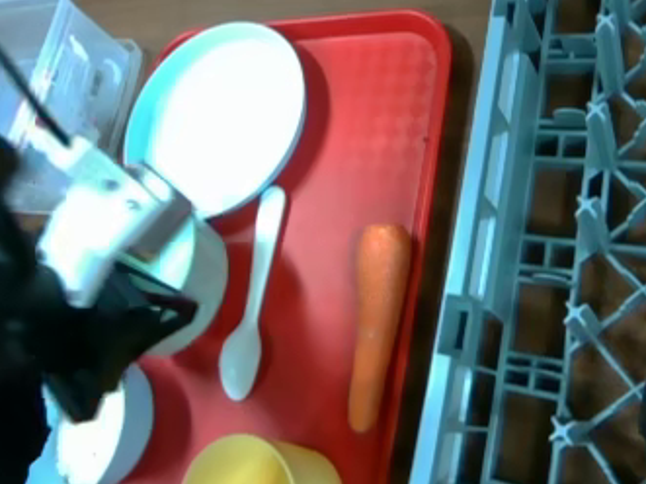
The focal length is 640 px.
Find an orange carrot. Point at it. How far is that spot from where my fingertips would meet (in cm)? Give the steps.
Where the fingertips would meet: pixel (339, 387), depth: about 9.5 cm
Orange carrot: pixel (383, 254), depth: about 40.7 cm
Forward = object depth - fingertip depth = 40.7 - 9.5 = 31.2 cm
Right of the fingertips: about 2.7 cm
Down from the fingertips: about 2.9 cm
Distance = sqrt(forward^2 + right^2 + down^2) = sqrt(31.2^2 + 2.7^2 + 2.9^2) = 31.5 cm
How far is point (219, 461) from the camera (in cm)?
35.1
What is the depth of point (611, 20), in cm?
33.8
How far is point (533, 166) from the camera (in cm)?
40.2
